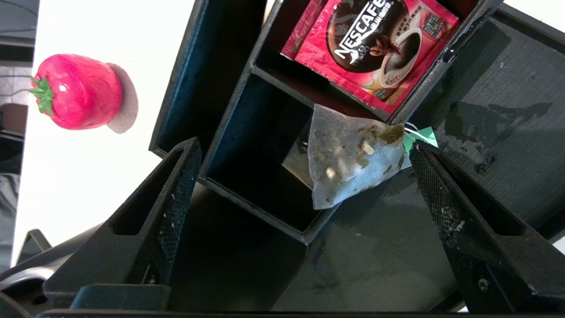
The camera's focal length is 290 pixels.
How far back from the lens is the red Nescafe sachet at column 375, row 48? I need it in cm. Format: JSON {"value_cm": 15.9}
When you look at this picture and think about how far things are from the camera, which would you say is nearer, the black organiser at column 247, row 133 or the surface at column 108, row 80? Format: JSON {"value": "black organiser at column 247, row 133"}
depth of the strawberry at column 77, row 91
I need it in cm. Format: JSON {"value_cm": 26.1}
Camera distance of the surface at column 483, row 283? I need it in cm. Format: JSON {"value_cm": 8.5}
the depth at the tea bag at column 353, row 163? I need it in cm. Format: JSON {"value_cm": 12.5}
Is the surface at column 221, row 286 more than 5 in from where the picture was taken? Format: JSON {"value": true}
